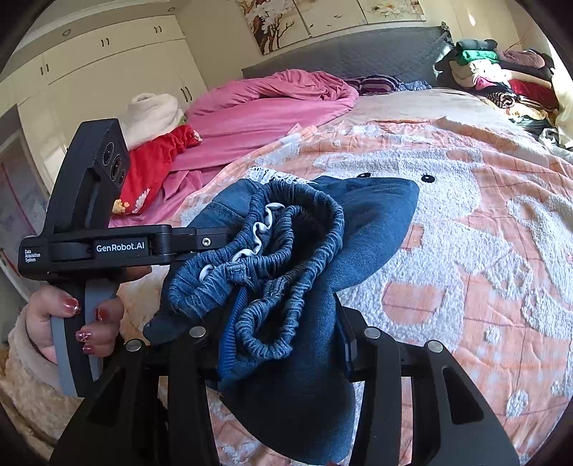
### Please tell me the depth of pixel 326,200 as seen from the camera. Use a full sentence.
Relative to the camera, pixel 326,200 sits at a depth of 12.8 cm.

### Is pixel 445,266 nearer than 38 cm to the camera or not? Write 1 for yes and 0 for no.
1

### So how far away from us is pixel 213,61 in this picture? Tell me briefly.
Pixel 213,61 sits 204.8 cm from the camera.

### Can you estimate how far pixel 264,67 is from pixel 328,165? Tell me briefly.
As the crow flies, pixel 328,165 to pixel 264,67 is 218.6 cm.

